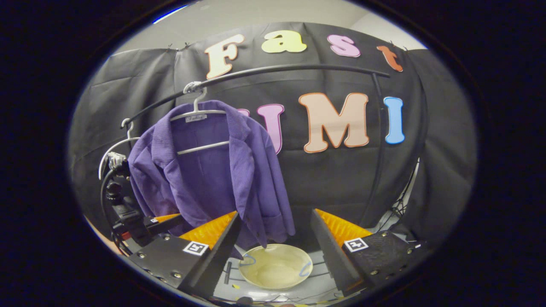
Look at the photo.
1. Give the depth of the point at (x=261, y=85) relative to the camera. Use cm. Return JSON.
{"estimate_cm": 55.3}
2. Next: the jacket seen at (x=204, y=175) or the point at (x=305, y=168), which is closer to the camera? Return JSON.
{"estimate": "jacket seen at (x=204, y=175)"}
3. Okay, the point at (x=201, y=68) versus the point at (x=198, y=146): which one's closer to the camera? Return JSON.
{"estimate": "point at (x=198, y=146)"}
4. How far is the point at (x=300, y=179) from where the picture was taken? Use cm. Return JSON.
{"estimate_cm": 67.5}
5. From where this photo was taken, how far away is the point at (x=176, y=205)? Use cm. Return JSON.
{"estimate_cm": 23.0}
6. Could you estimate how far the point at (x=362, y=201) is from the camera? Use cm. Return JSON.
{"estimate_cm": 67.7}
